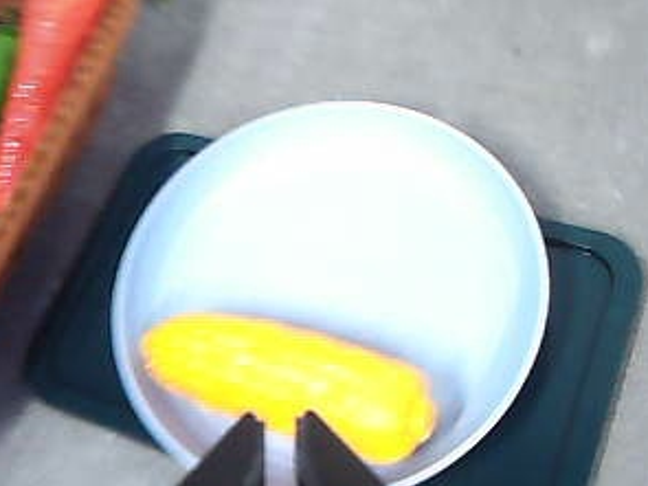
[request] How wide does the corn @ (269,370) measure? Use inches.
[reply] 1.6 in
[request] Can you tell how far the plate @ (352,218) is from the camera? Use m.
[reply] 0.486 m
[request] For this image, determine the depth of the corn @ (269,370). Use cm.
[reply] 40.9 cm
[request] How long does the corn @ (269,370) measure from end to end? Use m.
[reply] 0.131 m
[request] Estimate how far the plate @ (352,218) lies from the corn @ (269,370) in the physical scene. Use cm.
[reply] 10.6 cm
